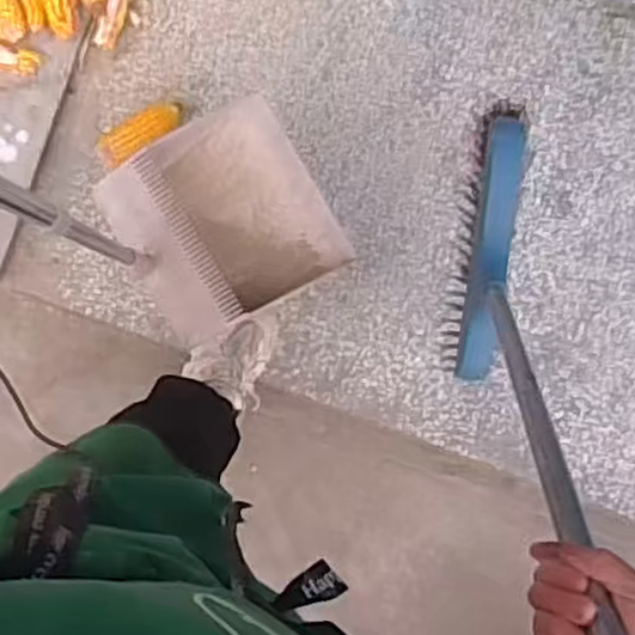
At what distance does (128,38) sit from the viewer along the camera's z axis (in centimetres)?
129.0

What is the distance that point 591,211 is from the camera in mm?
1411

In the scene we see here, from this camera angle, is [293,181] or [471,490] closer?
[293,181]

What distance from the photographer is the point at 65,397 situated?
128.1 cm

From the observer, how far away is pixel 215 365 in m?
1.220

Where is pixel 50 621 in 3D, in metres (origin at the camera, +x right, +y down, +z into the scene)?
(-0.087, 0.099, 0.266)

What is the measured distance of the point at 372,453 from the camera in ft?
4.430

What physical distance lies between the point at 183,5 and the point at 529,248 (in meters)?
0.633

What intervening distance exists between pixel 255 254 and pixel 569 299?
539 millimetres

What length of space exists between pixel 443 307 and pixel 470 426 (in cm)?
19.0

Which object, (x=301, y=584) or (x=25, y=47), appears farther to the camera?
(x=25, y=47)

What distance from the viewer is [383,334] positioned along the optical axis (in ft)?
4.425

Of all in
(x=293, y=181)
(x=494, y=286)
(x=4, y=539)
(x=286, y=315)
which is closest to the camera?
(x=4, y=539)

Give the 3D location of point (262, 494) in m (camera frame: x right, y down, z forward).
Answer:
(-0.087, 0.279, 1.328)

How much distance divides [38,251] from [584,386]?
34.22 inches

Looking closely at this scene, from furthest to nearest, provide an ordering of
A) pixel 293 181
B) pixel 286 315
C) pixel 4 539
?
1. pixel 286 315
2. pixel 293 181
3. pixel 4 539

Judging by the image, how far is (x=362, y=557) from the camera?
136.0 cm

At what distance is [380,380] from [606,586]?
34.14 inches

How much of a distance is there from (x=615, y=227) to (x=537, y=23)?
0.331 metres

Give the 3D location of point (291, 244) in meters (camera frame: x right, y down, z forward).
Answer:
(-0.037, -0.093, 1.164)

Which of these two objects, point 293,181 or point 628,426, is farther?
point 628,426

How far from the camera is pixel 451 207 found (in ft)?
4.474

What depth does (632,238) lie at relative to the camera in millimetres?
1422
